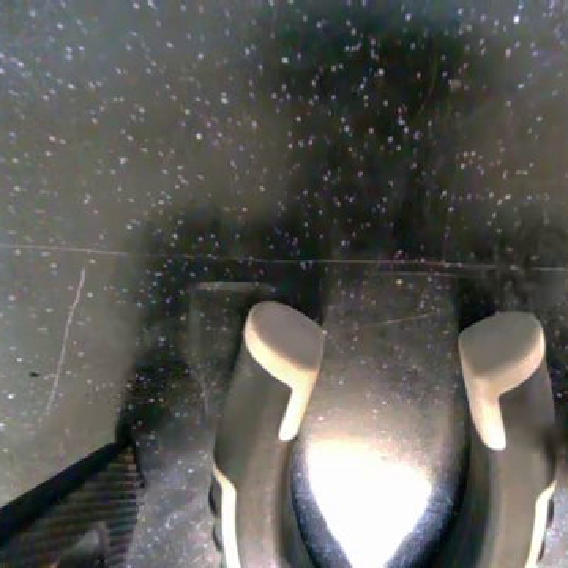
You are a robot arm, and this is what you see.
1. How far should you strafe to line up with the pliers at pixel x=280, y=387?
left 1.0 centimeters
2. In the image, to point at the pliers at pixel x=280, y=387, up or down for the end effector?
up
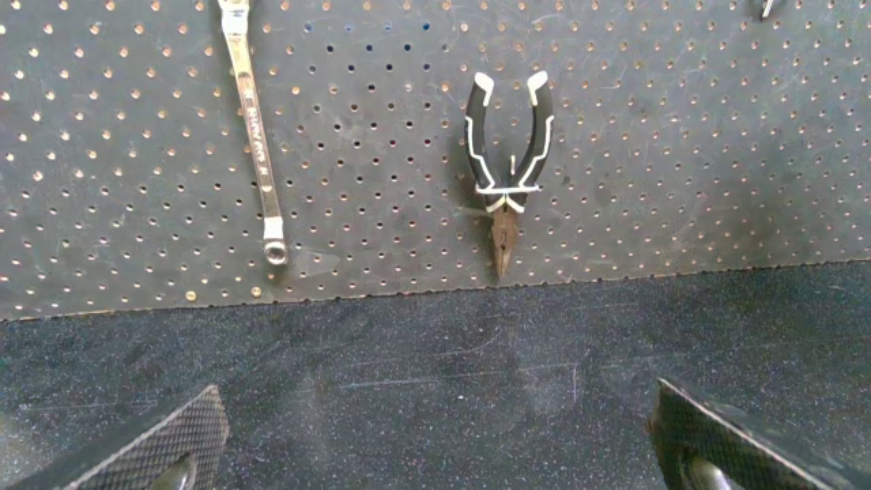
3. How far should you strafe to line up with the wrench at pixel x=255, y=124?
left 13.2 centimeters
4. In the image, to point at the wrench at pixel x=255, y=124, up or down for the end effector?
up
